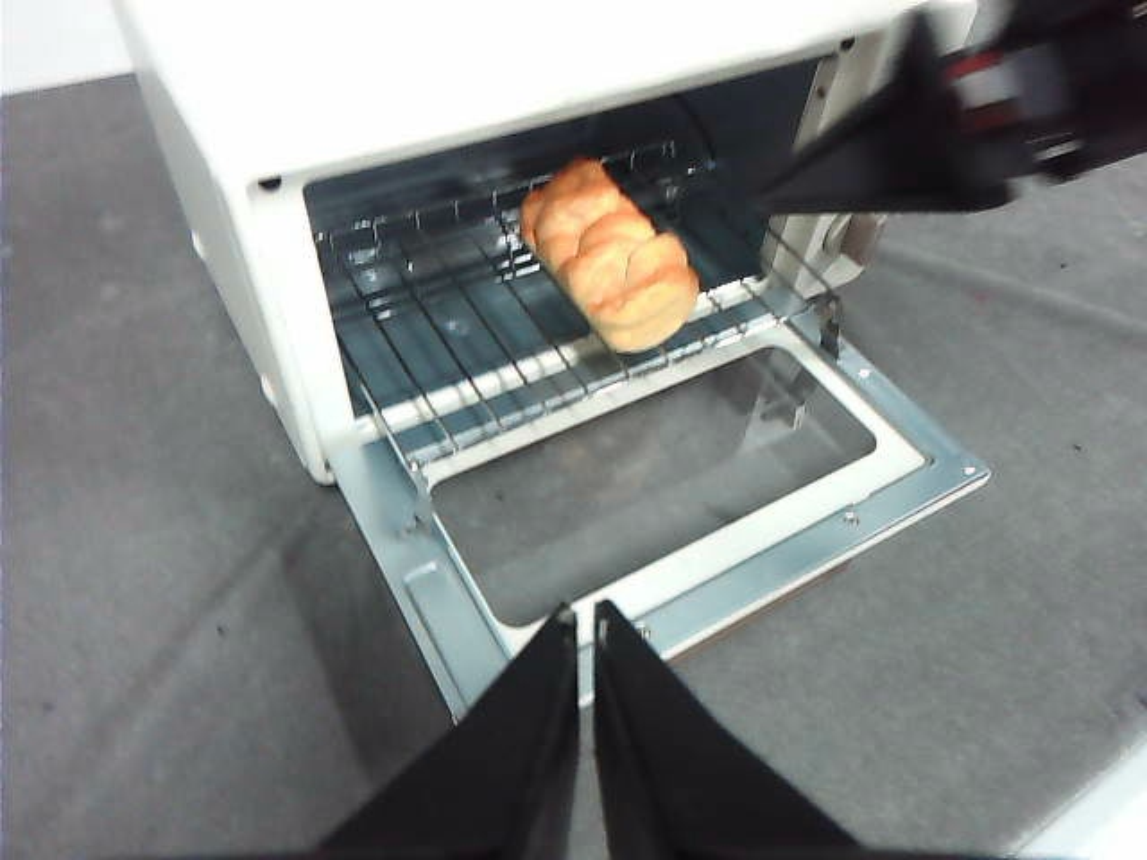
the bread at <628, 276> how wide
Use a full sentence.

To fit around the bread at <628, 276>, the fingers should spread 5.8 cm.

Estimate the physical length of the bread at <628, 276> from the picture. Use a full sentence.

A ruler laid along the bread at <628, 276> would read about 10.2 cm.

